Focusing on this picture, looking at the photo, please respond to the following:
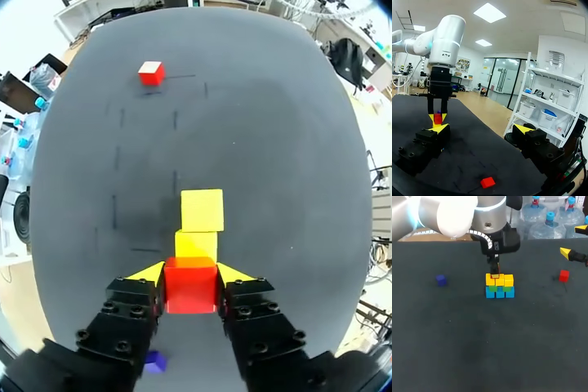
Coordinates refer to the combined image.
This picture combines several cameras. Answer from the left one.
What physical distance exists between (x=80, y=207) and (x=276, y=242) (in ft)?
0.93

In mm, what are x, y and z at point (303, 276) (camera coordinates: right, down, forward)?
(160, 117, 198)

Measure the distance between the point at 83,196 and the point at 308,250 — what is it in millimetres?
341

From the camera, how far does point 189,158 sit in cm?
21.8

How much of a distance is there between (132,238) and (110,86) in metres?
0.27

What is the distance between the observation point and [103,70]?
0.24m

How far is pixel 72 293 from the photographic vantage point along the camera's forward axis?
19.9 cm

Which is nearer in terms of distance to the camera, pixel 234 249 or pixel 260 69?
pixel 234 249

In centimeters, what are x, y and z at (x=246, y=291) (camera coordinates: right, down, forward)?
(2.5, 4.7, 7.3)

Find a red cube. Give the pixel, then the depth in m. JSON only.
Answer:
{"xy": [190, 289], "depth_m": 0.094}

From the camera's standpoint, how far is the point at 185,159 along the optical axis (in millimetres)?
218

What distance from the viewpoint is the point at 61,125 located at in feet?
0.76

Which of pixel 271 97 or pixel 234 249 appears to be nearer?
pixel 234 249

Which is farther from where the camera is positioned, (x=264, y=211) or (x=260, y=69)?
(x=260, y=69)

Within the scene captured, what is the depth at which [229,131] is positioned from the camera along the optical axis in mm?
221

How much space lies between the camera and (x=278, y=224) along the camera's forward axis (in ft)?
0.68

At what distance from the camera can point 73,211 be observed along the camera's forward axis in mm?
214

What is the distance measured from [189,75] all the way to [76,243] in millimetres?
320
